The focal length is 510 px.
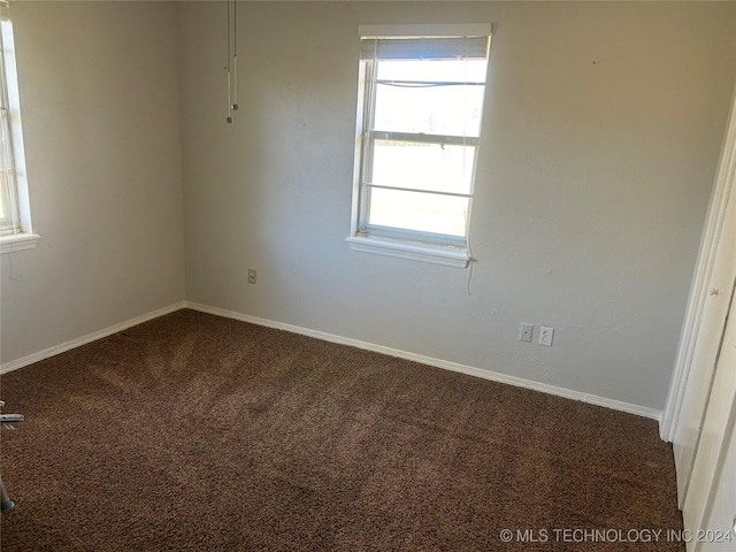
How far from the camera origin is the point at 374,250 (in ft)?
10.6

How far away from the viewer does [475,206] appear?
2922 mm

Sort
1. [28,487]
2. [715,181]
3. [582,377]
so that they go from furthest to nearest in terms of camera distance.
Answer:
1. [582,377]
2. [715,181]
3. [28,487]

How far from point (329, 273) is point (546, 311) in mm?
1377

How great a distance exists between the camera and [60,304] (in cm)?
302

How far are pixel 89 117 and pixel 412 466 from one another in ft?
8.66

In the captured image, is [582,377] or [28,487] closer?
[28,487]

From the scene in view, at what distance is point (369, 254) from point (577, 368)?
1.39 m

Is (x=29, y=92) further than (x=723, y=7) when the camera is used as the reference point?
Yes

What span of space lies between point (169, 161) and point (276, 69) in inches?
40.2

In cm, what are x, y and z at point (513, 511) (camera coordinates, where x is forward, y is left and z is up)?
(198, -56, -90)

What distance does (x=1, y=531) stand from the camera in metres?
1.73

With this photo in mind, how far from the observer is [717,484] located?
1.55 m

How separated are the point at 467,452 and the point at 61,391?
2045mm

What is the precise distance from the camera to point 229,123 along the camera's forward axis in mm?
3420

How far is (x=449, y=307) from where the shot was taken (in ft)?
10.2

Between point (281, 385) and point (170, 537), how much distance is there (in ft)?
3.74

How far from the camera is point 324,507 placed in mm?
1933

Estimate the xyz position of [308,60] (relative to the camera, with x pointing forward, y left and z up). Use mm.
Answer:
(3105, 358, 1304)

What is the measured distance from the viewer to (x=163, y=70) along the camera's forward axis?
339 centimetres

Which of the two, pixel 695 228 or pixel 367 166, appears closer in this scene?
pixel 695 228

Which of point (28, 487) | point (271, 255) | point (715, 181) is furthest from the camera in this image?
point (271, 255)

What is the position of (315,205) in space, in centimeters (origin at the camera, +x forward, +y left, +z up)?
(332, 34, 46)
